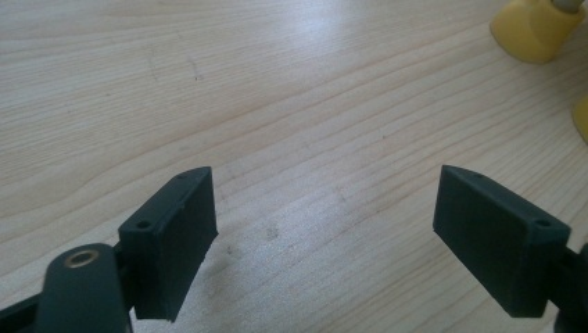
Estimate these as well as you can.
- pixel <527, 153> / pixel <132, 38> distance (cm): 23
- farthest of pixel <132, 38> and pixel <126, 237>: pixel <132, 38>
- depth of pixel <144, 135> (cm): 14
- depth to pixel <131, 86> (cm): 15
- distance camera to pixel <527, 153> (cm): 16
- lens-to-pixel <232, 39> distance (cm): 18
